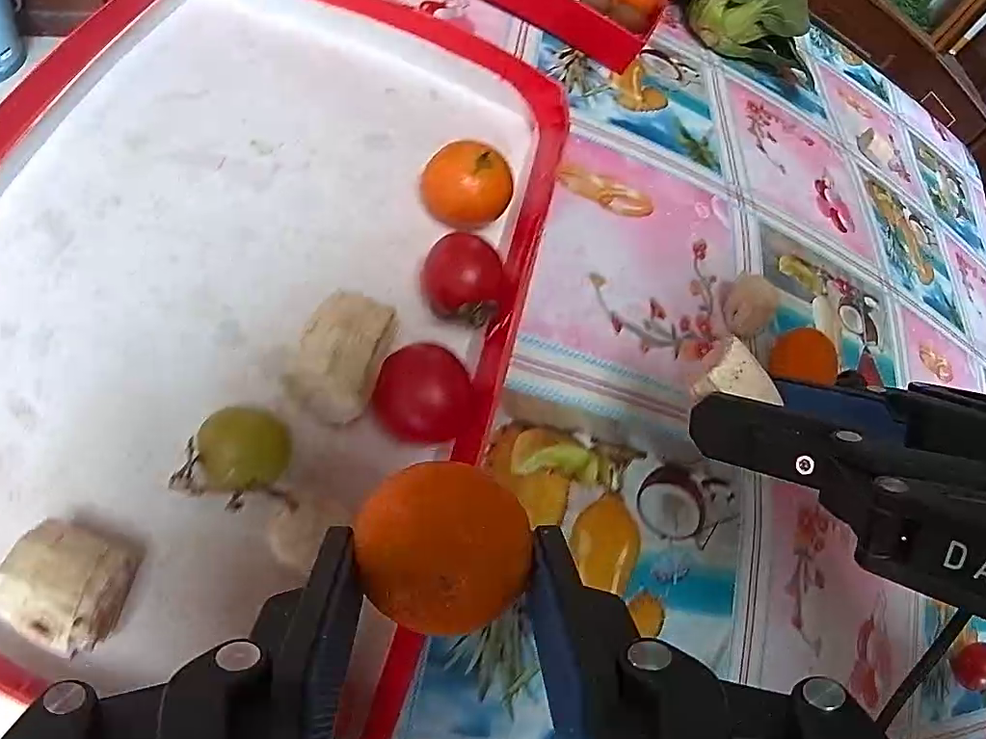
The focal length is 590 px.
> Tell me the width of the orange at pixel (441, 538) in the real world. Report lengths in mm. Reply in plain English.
I'd put it at 34 millimeters.
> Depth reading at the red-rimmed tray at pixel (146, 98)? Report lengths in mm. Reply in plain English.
Close to 205 millimeters.
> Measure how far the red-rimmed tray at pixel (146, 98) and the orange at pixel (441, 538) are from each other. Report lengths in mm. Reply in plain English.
Straight line: 217 millimeters.
